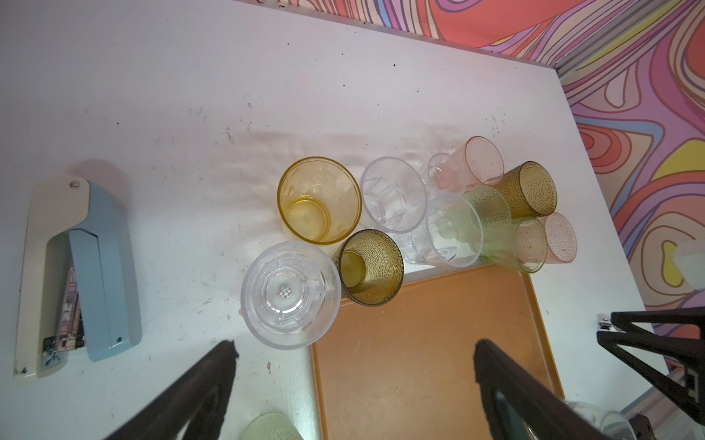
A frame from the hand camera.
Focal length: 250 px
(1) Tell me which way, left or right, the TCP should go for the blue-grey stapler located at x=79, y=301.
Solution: Left
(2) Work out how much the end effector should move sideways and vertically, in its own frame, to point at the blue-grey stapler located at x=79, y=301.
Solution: Left by 22.6 centimetres, down by 6.3 centimetres
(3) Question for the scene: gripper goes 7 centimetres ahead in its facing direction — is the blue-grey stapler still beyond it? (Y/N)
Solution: Y
